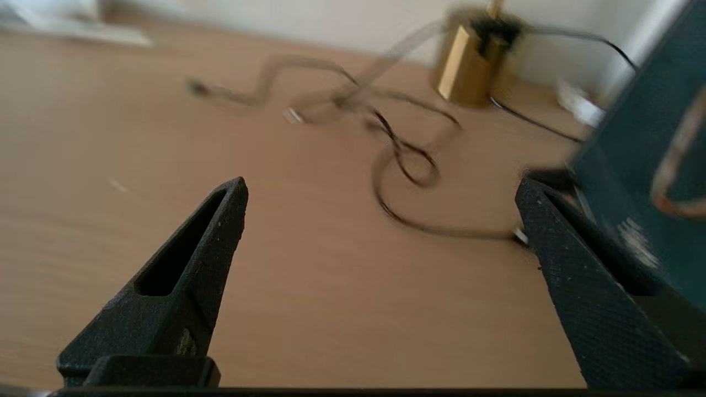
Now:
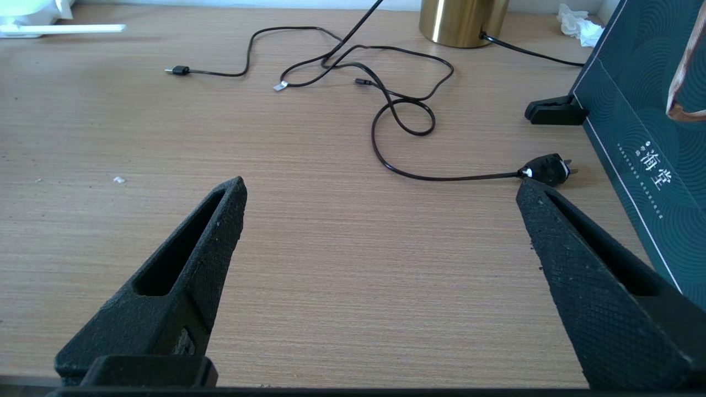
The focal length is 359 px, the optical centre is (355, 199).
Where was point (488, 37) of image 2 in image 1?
[493, 100]
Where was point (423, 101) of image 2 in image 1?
[428, 153]
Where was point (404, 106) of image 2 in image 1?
[409, 154]
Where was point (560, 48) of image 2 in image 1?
[557, 120]
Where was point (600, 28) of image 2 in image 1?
[597, 108]
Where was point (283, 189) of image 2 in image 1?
[283, 219]
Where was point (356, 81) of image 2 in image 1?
[366, 124]
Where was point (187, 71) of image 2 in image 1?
[205, 91]
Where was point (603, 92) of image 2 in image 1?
[595, 169]
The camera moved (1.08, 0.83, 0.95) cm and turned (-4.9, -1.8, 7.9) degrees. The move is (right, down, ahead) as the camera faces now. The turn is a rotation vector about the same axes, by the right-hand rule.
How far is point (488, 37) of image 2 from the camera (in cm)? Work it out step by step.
In image 1: (493, 100)
Lens distortion: small
Corrected for the turn = (493, 100) rotated by (4.9, 1.8, -7.9) degrees = (493, 45)
Shift in y = 45 - 37 = 8 px, too small to triangulate
Estimated depth ≈ 48.1 cm
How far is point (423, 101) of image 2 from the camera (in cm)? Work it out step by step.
In image 1: (428, 153)
Lens distortion: small
Corrected for the turn = (428, 153) rotated by (4.9, 1.8, -7.9) degrees = (432, 110)
Shift in x = 432 - 423 = 9 px, too small to triangulate
Estimated depth ≈ 42.5 cm
